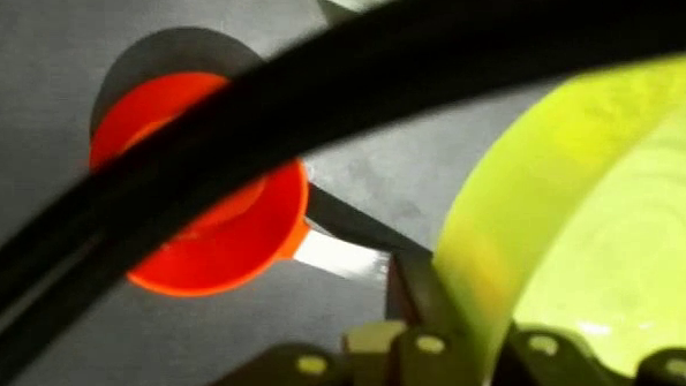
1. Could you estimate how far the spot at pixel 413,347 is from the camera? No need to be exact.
That's 0.13 meters.
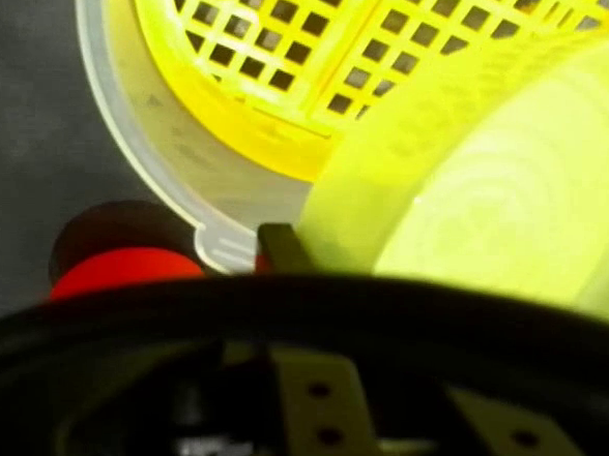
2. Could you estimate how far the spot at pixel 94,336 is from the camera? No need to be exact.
That's 0.10 meters.
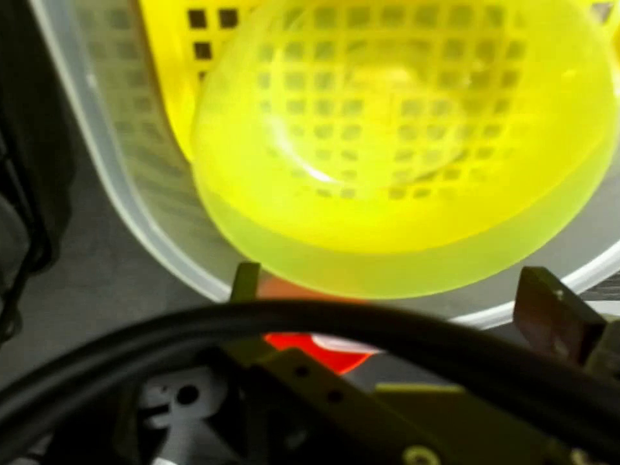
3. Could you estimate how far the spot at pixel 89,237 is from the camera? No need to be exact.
That's 0.26 meters.
